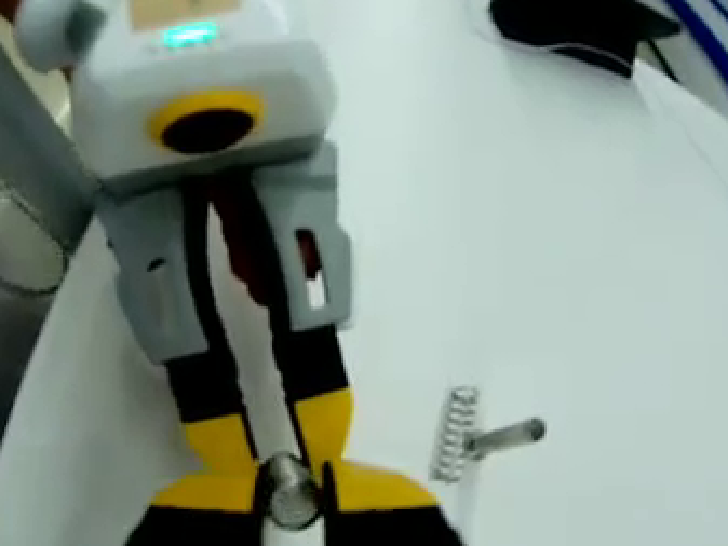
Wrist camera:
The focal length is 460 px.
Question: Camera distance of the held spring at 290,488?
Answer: approximately 4.5 in

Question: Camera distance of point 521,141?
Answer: approximately 14.5 in

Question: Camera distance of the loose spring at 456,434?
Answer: approximately 9.2 in

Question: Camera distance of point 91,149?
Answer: approximately 3.9 in

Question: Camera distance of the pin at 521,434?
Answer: approximately 7.5 in

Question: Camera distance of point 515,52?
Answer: approximately 17.6 in

